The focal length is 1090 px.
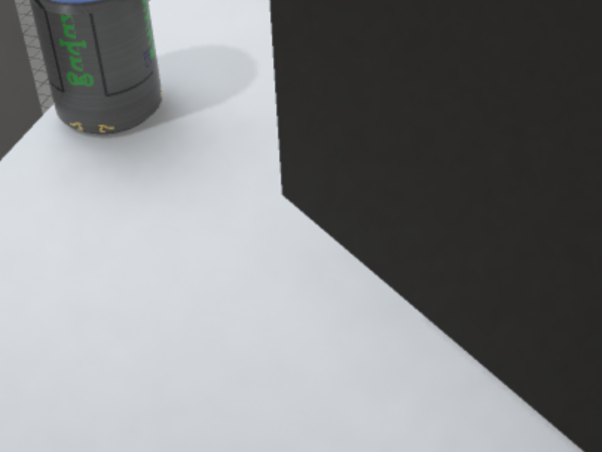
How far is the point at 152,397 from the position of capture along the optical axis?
0.580 meters

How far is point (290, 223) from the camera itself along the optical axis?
2.229ft

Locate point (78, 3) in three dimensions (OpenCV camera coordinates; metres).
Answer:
(-0.141, -0.140, 0.685)

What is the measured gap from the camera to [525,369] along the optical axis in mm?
417

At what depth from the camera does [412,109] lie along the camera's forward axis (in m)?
0.403

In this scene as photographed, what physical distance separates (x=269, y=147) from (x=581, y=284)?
39.4cm

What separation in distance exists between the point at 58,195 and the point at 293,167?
0.258 m

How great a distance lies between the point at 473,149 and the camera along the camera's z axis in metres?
0.383

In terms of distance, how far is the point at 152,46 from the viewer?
0.739 metres

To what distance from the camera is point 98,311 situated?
62.9 centimetres

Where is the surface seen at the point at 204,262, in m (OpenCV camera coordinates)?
(-0.059, 0.022, 0.657)

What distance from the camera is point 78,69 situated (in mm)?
713

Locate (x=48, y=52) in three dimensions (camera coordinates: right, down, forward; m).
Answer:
(-0.167, -0.114, 0.717)

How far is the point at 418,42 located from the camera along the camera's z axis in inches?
15.05
